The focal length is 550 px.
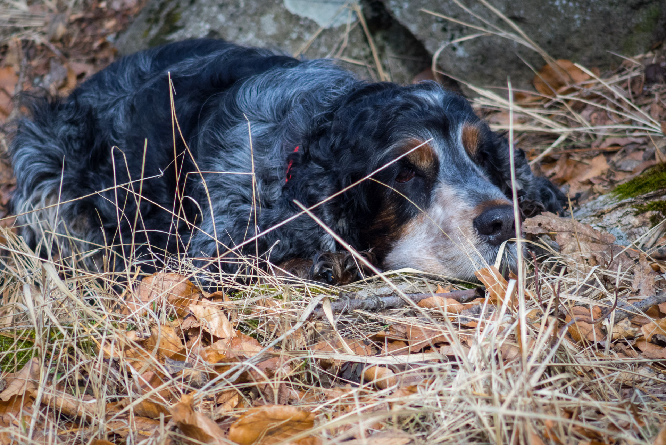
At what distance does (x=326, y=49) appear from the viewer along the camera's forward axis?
6703 mm

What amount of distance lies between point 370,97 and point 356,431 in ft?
8.01

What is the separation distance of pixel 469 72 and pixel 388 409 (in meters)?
5.02

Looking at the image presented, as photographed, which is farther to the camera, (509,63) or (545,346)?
(509,63)

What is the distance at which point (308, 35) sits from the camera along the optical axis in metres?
6.66

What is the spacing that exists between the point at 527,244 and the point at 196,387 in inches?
92.8

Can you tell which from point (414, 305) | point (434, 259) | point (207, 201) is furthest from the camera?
point (207, 201)

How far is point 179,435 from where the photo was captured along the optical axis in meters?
2.03

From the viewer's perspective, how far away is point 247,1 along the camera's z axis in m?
6.56

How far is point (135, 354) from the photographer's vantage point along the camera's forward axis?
2.57 meters

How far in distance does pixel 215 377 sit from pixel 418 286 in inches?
55.5

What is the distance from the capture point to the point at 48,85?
285 inches

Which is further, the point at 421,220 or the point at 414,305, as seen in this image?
the point at 421,220

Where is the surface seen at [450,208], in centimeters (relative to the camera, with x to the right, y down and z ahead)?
(72, -9, 335)

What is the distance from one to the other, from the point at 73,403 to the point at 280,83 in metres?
2.90

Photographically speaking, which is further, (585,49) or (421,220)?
(585,49)

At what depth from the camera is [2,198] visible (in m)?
6.12

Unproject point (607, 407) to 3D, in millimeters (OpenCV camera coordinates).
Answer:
(1003, 676, 1996)

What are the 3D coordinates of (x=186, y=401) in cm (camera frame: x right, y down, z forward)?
(-56, 69, 210)

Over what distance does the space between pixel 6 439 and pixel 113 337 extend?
549 millimetres

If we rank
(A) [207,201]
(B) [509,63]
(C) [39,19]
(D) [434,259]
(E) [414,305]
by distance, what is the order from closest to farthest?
1. (E) [414,305]
2. (D) [434,259]
3. (A) [207,201]
4. (B) [509,63]
5. (C) [39,19]

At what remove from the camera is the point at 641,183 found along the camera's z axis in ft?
13.0

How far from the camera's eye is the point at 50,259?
295 cm
